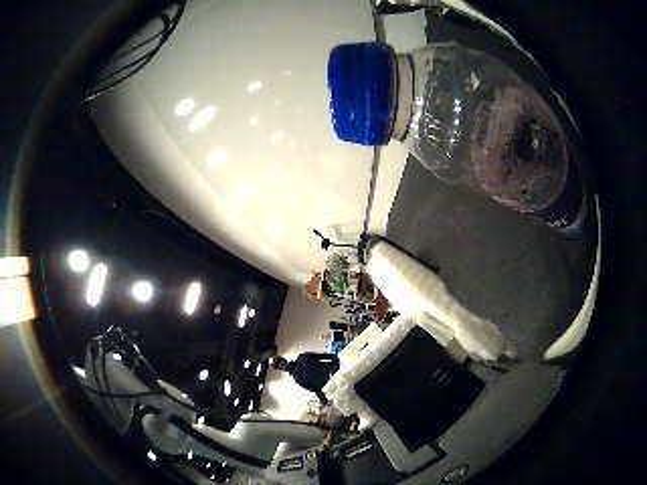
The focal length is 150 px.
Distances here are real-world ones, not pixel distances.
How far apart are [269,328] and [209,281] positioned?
353.1cm

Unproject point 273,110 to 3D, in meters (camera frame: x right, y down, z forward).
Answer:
(-0.192, -0.534, 0.516)

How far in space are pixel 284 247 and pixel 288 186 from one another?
1.27m

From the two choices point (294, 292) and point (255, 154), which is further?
point (294, 292)

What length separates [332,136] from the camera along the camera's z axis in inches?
23.51

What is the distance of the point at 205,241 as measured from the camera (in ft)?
9.16

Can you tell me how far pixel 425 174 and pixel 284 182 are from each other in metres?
0.80

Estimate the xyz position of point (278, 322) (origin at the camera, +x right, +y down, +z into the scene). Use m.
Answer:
(-1.807, 3.589, 6.079)

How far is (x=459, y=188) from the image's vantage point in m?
0.22

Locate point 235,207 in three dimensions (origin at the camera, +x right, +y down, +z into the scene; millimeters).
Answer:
(-819, -305, 1385)

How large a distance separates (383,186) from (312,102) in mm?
546

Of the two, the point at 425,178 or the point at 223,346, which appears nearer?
the point at 425,178

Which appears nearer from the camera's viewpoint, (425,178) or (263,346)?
(425,178)

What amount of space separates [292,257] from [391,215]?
1.93 meters

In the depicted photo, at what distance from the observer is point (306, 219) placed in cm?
131.0

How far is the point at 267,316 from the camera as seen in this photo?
5455 mm

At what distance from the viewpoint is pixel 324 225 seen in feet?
4.36

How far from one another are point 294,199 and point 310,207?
13.4 cm

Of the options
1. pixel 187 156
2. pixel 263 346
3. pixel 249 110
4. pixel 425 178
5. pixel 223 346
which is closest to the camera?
pixel 425 178

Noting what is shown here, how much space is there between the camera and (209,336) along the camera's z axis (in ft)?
9.94

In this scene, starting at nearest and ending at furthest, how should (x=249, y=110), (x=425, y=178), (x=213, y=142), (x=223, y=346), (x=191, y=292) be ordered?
(x=425, y=178)
(x=249, y=110)
(x=213, y=142)
(x=191, y=292)
(x=223, y=346)

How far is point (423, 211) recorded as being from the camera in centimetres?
40.4

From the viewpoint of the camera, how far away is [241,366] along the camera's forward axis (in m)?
3.94
